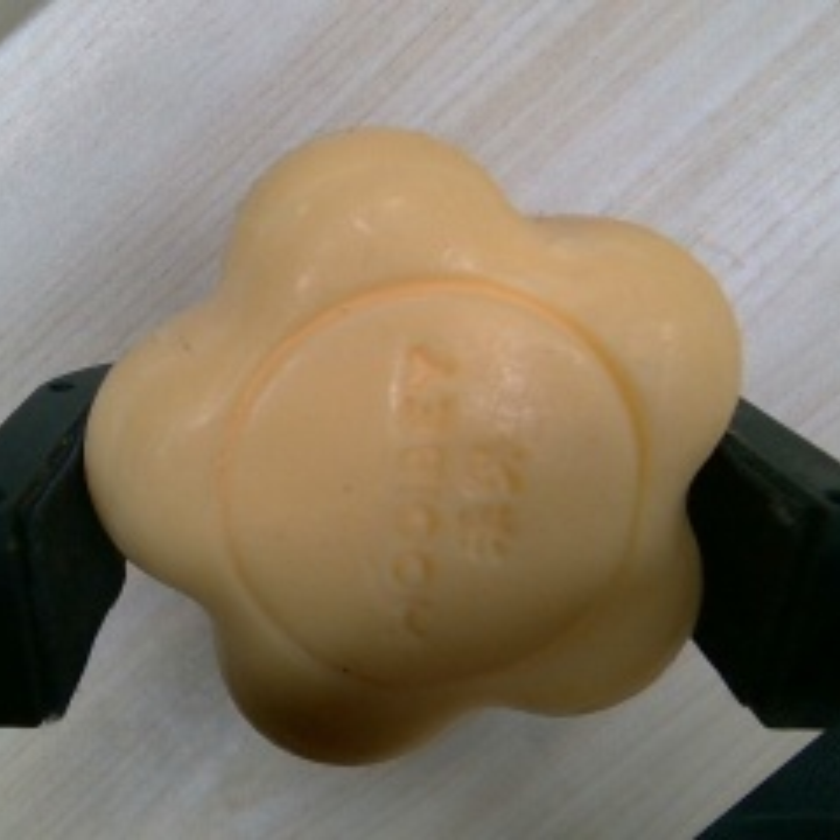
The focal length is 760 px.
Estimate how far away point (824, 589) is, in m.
0.07
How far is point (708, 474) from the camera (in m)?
0.09
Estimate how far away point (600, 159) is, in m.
0.13
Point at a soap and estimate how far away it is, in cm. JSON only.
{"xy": [404, 439], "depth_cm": 6.8}
